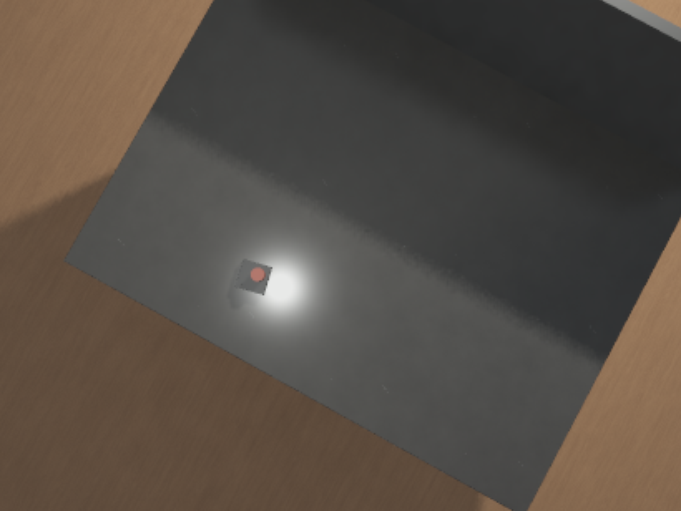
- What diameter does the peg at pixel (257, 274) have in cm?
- Approximately 2.8 cm
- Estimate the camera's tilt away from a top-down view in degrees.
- Approximately 5 degrees
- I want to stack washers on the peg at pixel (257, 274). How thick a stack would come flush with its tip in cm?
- Approximately 2.8 cm
